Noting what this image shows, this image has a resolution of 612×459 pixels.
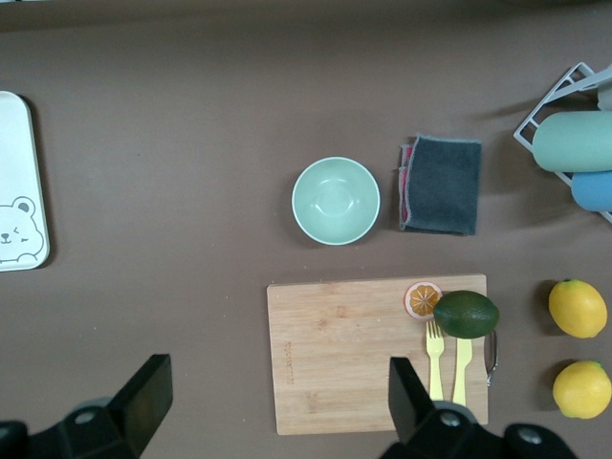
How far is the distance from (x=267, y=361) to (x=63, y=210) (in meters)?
0.392

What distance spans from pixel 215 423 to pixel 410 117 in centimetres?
56.3

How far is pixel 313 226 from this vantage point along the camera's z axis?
53.0 cm

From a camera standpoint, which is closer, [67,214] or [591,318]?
[591,318]

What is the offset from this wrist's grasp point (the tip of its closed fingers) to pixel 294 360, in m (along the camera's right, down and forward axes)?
(-0.011, 0.138, 0.399)

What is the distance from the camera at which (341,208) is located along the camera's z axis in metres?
0.543

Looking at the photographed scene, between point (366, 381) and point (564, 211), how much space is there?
1.288 feet

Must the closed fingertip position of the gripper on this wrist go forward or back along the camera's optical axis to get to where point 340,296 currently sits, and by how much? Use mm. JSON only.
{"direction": "forward", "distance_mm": 389}

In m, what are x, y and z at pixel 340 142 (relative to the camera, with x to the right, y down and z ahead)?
(0.048, -0.130, 0.548)

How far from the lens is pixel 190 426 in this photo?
589 mm

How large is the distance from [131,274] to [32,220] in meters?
0.171

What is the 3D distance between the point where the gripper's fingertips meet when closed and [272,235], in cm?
40.4

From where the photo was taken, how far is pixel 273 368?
1.852ft

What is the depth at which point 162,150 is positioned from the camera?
21.81 inches

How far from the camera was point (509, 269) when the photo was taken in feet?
1.832

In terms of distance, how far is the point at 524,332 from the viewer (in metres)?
0.566

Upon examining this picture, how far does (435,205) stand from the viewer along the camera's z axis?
52.9 centimetres

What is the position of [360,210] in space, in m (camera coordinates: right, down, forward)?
(0.075, -0.029, 0.529)

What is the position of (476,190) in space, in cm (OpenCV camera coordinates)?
(24.5, -5.9, 53.7)

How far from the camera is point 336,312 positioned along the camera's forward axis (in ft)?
1.820

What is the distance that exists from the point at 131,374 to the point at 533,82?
0.757 meters

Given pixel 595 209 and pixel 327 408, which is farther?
pixel 327 408

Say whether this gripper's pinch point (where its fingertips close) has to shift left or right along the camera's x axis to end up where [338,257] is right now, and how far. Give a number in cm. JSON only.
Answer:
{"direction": "right", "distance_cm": 5.6}

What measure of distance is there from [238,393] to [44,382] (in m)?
0.313
